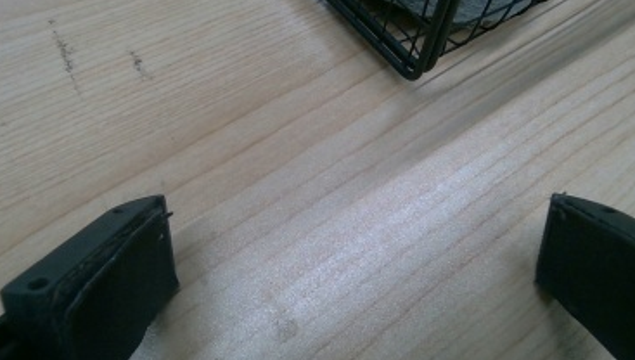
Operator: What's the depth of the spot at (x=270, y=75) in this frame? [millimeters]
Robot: About 129mm.
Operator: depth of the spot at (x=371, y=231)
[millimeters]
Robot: About 103mm.
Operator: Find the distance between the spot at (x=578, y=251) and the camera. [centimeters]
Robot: About 7.6cm.
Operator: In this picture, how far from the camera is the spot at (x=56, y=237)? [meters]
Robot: About 0.102m.
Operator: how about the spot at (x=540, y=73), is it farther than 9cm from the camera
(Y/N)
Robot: Y.
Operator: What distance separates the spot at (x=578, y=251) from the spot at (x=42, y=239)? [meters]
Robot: About 0.131m.
